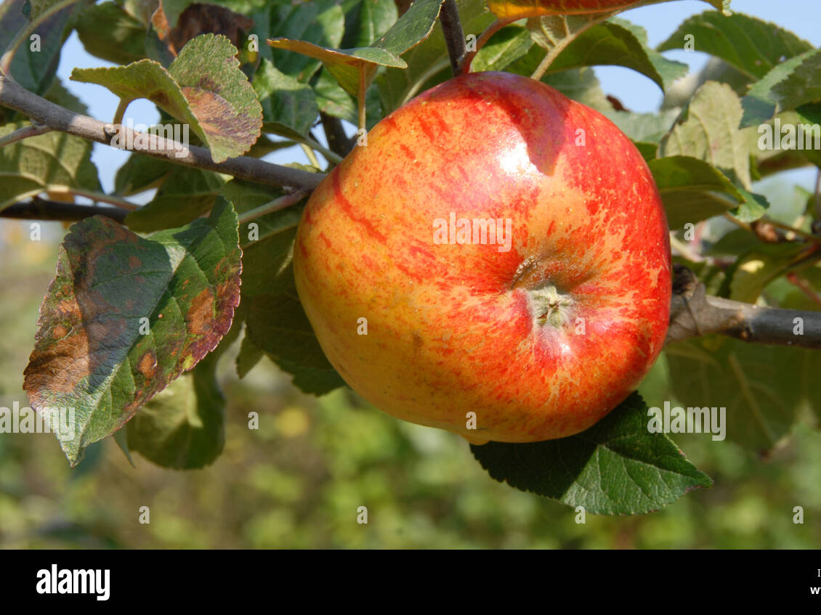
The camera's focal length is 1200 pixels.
Query: distance from camera to the apple located at [490, 262] (centimeters)?
Result: 24.6 cm
Query: Estimate depth: the leaf with brown spot located at [112, 328]. I need it in centimeters.
Result: 25.0 cm
Query: I want to know how far pixel [474, 245] is from the camera. I need it in centimeters.
Result: 24.3 cm
Query: Give me the depth of pixel [504, 213]. I need it in centimeters.
Result: 24.3 cm
Query: How far is pixel [365, 322] from the apple located at [490, 262] (centimeters)?
Result: 2.8 cm
Query: Pixel [365, 322] is how far from the camera (centimeters)?
Result: 24.6 cm
Query: Let me check the distance from pixel [551, 399] to pixel [504, 213]. I need it in centimeters.
Result: 4.1 cm
